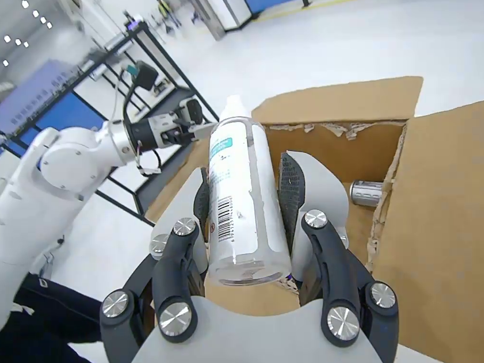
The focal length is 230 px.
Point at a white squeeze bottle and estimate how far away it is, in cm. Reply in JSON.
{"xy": [247, 242], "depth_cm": 9.3}
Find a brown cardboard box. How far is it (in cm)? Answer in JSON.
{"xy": [466, 232], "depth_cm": 16.9}
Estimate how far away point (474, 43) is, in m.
1.344
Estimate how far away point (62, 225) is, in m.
0.399
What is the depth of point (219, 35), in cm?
442.0
